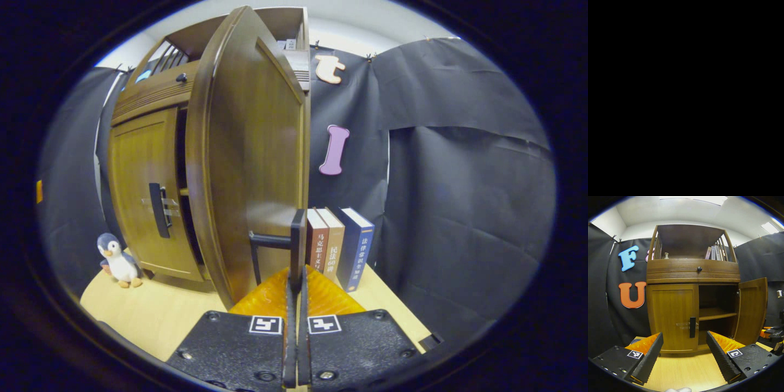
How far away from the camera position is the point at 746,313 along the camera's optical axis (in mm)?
386

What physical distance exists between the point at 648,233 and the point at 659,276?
957mm

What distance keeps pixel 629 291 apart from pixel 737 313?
94.4 cm

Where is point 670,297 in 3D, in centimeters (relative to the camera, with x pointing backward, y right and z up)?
(-42.8, -7.9, -2.2)

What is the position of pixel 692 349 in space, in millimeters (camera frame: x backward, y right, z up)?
(-473, 48, -426)

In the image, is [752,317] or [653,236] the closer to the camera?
[752,317]

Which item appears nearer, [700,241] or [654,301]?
[654,301]

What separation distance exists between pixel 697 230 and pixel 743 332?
0.892 metres

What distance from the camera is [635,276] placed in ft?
2.480

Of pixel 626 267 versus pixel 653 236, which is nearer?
pixel 653 236

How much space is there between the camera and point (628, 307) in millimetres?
737

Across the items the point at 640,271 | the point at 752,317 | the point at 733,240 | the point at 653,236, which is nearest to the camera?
the point at 752,317

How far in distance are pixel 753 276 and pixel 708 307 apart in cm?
77.5

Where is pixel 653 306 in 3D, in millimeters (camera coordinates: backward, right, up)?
(-416, -165, -71)

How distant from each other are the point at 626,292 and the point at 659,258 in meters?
0.502

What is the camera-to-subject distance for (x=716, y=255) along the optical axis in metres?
0.658

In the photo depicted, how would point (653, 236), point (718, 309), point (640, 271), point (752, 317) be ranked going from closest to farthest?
1. point (752, 317)
2. point (653, 236)
3. point (718, 309)
4. point (640, 271)

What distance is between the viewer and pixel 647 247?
779 mm

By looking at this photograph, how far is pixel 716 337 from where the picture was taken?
11.4 centimetres

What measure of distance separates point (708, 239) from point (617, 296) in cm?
108.6

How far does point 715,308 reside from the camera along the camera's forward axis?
0.678 metres

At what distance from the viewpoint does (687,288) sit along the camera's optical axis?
0.436m

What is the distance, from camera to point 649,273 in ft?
1.336
